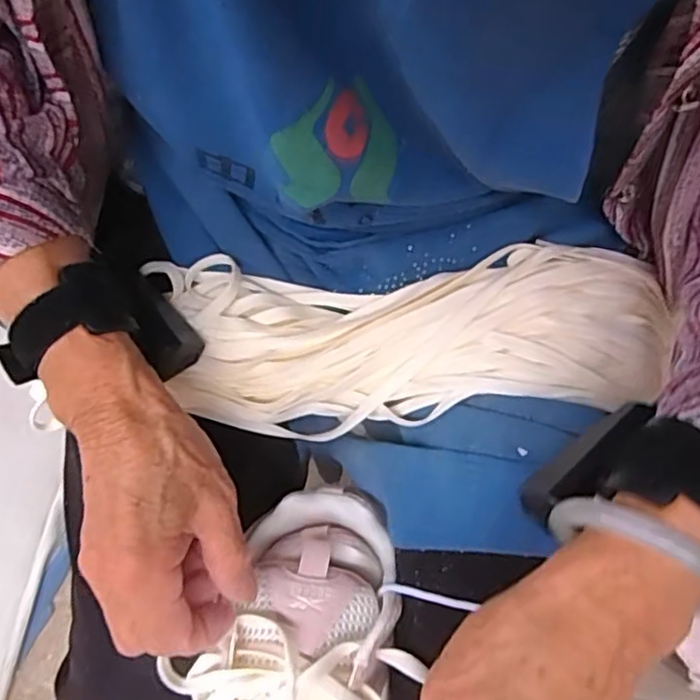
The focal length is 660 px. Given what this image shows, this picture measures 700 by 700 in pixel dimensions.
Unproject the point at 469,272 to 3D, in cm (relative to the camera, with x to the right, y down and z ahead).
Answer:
(6.6, -4.3, 36.6)

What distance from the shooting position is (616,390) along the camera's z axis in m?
0.36

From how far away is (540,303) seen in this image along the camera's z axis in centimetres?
35.6

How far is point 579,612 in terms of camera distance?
22.1 centimetres

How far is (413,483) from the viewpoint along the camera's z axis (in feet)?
1.17

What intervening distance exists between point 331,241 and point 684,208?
0.17 m

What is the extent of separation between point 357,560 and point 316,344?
0.12 metres

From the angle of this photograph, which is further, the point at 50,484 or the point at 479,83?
the point at 50,484

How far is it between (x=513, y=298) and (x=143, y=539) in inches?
8.68

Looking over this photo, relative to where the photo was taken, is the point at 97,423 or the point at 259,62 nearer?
the point at 259,62

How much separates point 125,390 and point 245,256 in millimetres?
118

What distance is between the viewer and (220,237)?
37.7cm

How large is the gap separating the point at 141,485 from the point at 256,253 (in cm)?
15.2

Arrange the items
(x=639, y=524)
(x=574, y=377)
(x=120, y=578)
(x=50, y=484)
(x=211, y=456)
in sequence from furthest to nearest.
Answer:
(x=50, y=484) → (x=574, y=377) → (x=211, y=456) → (x=120, y=578) → (x=639, y=524)

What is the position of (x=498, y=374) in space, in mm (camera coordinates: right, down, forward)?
(79, 13, 354)

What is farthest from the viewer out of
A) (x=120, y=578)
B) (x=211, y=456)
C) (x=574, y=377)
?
(x=574, y=377)

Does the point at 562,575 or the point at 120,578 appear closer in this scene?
the point at 562,575

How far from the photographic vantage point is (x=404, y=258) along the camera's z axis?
36.1cm

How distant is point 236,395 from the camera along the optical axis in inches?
14.74

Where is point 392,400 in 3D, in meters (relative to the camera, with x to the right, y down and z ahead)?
(0.024, 0.029, 0.372)

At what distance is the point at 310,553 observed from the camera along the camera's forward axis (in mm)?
357

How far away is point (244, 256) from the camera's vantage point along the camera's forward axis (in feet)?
1.25

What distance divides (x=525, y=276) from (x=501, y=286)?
1.4 centimetres
